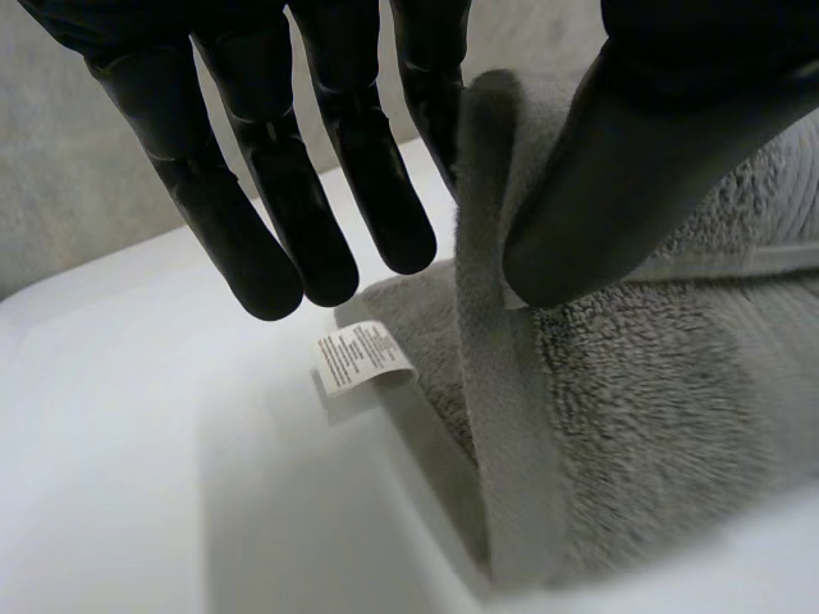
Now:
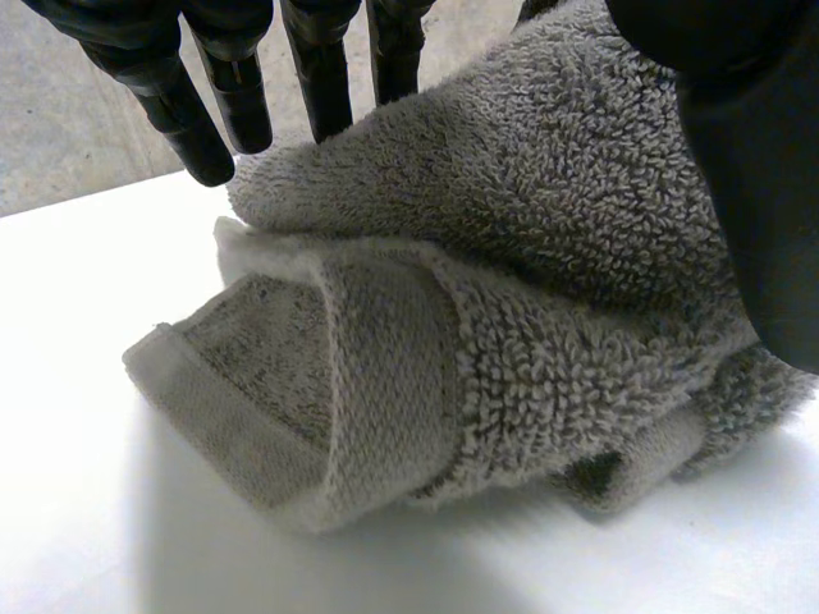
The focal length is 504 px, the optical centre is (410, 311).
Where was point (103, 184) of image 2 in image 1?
[403, 137]
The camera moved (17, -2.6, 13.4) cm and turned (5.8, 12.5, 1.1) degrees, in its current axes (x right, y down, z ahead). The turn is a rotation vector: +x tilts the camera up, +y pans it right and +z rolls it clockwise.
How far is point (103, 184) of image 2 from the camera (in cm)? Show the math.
Match in image 1: (403, 137)
Lens distortion: small
Without the rotation = (403, 137) rotated by (-5.8, -12.5, -1.1) degrees = (290, 190)
Disparity in x = 290 - 103 = 187 px
Pixels from centre = 290 - 410 = -120 px
Depth = (focal length * move right - pixels from centre * move ahead) / disparity = (504 * 17 - (-120) * 13.4) / 187 = (8568 - (-1608)) / 187 = 10176 / 187 = 54.4 cm
